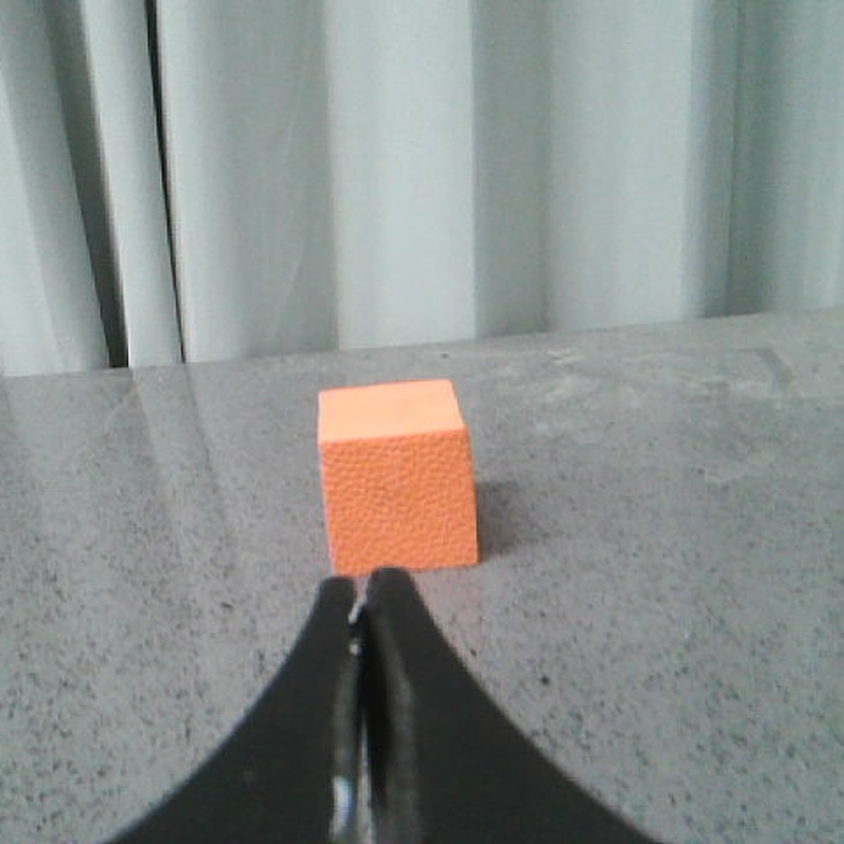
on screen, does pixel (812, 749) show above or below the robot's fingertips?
Below.
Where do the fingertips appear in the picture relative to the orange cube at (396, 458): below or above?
Below.
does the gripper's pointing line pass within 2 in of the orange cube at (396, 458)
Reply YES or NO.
NO.
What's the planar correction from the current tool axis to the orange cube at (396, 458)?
Right by 0.3 in and down by 2.6 in.
